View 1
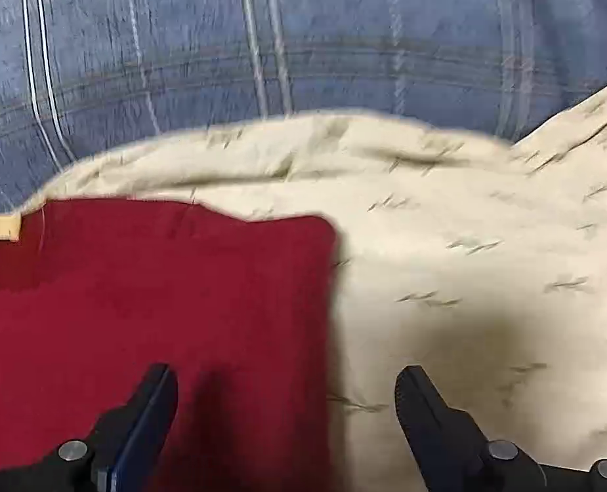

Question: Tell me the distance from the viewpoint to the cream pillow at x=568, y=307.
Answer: 150 mm from the camera.

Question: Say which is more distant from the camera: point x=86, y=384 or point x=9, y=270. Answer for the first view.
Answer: Point x=9, y=270 is the farther one.

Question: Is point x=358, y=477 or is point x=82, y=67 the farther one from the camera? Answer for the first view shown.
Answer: That would be point x=82, y=67.

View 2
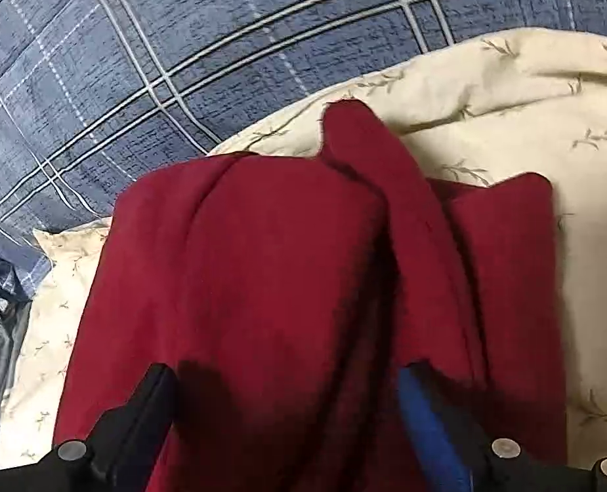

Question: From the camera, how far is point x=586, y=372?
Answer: 102 mm or so.

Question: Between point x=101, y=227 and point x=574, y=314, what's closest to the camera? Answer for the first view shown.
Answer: That would be point x=574, y=314.

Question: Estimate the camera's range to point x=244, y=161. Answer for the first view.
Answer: About 244 mm.

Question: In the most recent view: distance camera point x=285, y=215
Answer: The camera is 127 mm from point x=285, y=215.

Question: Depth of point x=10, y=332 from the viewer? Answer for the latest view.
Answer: 413 mm, roughly.

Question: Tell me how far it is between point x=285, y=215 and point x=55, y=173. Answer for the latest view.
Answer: Best guess: 268 mm.

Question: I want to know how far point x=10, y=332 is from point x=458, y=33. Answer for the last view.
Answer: 561 mm

